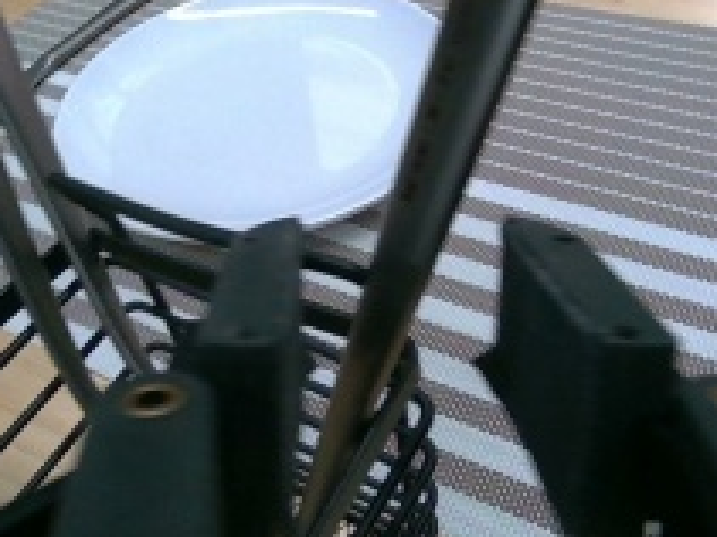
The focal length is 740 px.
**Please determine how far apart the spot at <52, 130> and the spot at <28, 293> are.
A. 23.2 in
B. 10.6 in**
B.

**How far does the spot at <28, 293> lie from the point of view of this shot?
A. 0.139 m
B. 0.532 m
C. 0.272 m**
A.

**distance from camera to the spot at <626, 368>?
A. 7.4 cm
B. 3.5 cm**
A.

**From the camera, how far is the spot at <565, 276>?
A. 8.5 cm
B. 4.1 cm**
A.

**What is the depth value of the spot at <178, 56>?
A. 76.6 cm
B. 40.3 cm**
B.

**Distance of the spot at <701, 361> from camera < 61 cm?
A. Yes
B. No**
A.

